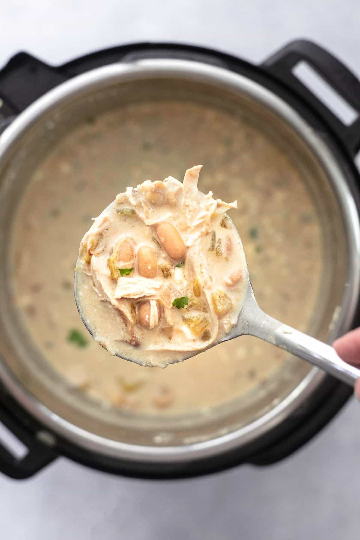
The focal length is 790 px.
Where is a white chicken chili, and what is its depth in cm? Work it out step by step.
Location: (162, 272)
Endpoints: (133, 358), (196, 167)
Size in pixels = √((196 - 133)² + (358 - 167)²) = 201 px
Actual size ≈ 10.3 cm
Distance = focal length · actual size / size in pixels = 790 · 10.3 / 201 = 40.5 cm
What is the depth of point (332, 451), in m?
0.551
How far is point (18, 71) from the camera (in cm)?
48.1
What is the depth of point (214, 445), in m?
0.493
